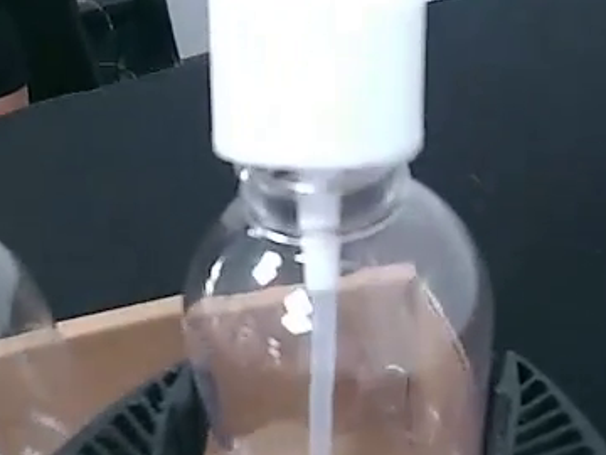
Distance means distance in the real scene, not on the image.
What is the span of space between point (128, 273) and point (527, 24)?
16.8 cm

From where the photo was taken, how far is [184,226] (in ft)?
0.764

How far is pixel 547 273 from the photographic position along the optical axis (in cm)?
19.7

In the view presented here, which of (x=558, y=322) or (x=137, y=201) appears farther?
(x=137, y=201)

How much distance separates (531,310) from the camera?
0.189 m

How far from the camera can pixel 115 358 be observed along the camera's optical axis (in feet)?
0.484

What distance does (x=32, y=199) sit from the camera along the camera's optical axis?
0.818 ft

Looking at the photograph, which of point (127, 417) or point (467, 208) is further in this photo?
point (467, 208)

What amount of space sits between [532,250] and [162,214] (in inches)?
4.35

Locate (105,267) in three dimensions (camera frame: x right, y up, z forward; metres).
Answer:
(-0.058, -0.012, 0.225)

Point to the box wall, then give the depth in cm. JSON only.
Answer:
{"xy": [106, 336], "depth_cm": 14.3}

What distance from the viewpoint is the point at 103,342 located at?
0.144 m

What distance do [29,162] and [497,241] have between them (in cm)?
15.9

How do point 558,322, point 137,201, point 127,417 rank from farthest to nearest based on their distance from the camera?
point 137,201
point 558,322
point 127,417

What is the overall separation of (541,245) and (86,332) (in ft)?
0.401

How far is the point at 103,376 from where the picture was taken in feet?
0.487

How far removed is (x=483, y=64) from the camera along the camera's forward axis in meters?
0.266

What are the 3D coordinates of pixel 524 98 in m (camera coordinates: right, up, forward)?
(0.071, 0.041, 0.250)
